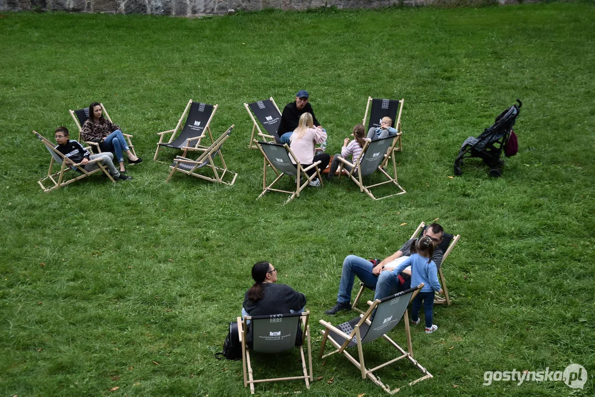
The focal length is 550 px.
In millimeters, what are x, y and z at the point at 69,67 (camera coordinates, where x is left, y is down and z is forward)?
(5962, -3429, 14359)

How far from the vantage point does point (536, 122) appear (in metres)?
10.8

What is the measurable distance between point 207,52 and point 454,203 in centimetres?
959

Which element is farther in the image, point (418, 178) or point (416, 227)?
point (418, 178)

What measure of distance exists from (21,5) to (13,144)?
953cm

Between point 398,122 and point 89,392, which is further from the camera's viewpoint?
point 398,122

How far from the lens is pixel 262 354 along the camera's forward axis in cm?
534

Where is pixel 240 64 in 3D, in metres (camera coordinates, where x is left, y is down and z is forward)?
(1.50, -3.52, 14.44)

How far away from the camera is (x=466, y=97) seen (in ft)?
39.8

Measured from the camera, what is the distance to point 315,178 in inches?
353

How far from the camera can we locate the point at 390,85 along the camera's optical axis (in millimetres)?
13016

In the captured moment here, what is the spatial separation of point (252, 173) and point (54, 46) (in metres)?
9.54

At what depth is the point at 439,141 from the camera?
1030 cm

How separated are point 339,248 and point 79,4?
1459 cm

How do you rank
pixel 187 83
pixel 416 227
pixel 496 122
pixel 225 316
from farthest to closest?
1. pixel 187 83
2. pixel 496 122
3. pixel 416 227
4. pixel 225 316

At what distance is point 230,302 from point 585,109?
885cm

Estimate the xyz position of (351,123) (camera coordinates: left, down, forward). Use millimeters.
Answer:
(-1099, -1531, 11156)

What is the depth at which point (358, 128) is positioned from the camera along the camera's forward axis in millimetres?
8656

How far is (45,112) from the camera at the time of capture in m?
11.9

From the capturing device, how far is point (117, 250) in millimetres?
7117

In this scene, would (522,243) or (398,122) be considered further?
(398,122)

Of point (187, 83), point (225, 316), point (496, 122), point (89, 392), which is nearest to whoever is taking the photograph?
point (89, 392)

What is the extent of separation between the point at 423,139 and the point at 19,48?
11771mm
